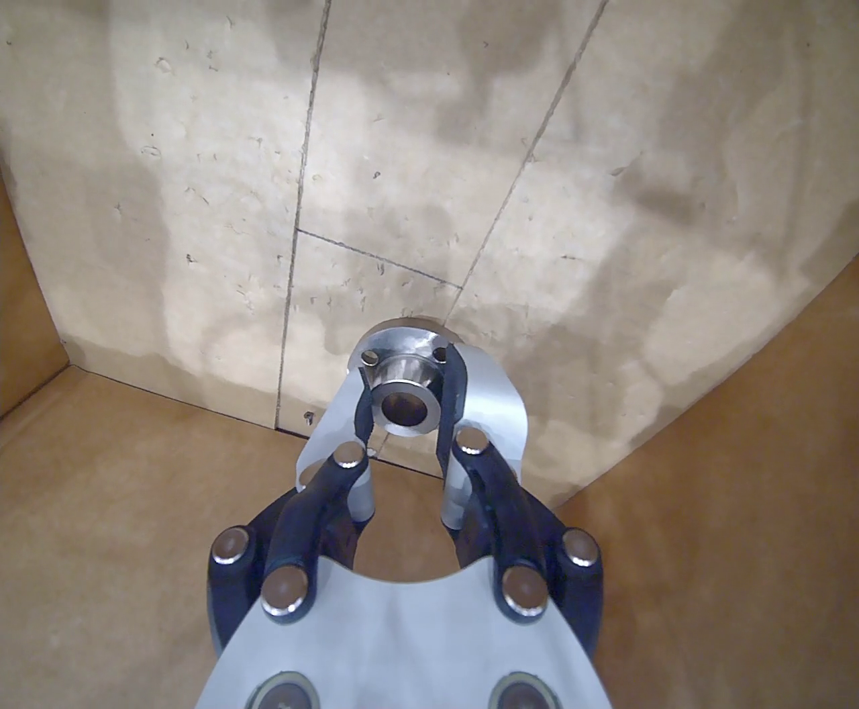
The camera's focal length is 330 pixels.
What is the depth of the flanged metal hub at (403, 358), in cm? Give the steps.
True size ≈ 4.5 cm
Endpoints: (384, 428), (414, 318)
Size in the image = √((414 − 384)² + (428 − 318)²) = 114 px
Distance = focal length × true size ÷ size in the image = 330 × 4.5 ÷ 114 = 13.0 cm
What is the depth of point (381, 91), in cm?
8.5
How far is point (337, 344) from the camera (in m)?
0.14
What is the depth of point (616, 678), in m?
0.12
